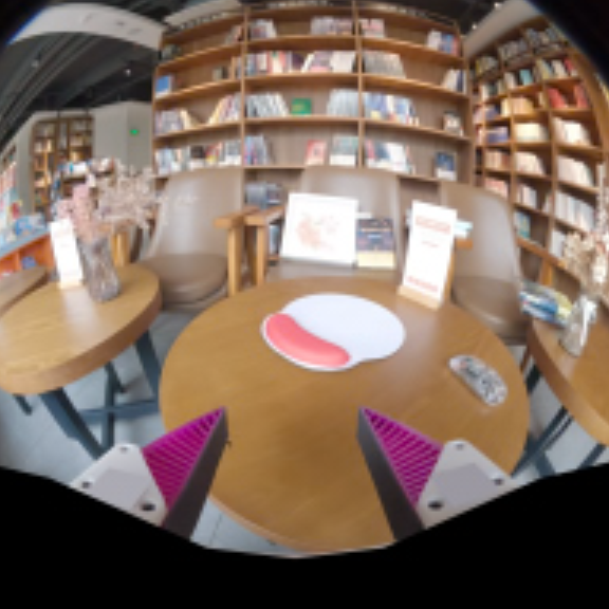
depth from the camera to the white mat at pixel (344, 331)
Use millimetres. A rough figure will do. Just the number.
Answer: 488
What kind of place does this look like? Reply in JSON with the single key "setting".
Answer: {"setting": "bookshop or library seating area"}
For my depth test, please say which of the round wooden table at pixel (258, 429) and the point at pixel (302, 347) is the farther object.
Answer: point at pixel (302, 347)
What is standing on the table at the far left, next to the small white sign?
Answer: A glass vase of dried flowers
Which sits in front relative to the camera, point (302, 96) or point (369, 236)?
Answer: point (369, 236)
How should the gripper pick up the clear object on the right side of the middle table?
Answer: Grip it gently by its sides
